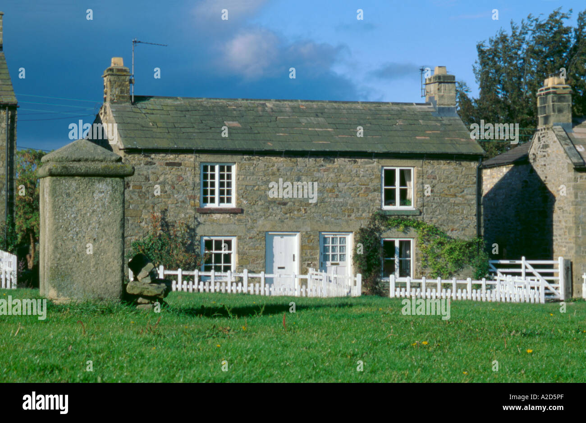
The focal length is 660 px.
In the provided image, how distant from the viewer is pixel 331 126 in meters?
22.6

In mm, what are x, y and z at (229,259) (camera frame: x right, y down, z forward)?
(-2002, 1511, 20812)

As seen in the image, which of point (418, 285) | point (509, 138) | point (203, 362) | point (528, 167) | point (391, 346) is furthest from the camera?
point (509, 138)

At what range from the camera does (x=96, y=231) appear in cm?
905

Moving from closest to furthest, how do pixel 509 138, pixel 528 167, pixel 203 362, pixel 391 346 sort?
pixel 203 362 < pixel 391 346 < pixel 528 167 < pixel 509 138

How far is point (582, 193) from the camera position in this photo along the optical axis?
73.5ft

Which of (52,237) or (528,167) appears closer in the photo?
(52,237)

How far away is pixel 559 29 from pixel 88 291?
39.5 meters

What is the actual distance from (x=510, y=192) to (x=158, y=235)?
47.7 feet

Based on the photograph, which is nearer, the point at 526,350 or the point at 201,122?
the point at 526,350

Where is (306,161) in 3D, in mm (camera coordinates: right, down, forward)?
(431, -1635, 21312)

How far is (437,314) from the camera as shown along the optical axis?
1170 cm

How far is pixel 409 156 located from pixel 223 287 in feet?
26.4

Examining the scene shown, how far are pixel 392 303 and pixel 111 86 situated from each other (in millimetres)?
12530

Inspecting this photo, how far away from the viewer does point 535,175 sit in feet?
80.2

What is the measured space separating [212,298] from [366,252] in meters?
7.73

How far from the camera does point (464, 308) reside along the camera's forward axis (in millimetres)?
13758

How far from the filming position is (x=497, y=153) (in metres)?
39.5

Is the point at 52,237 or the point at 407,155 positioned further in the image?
the point at 407,155

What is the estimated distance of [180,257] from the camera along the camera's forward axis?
20.0 m

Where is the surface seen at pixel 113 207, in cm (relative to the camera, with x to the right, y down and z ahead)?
(-249, -6, 916)

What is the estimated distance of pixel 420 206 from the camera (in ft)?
72.0
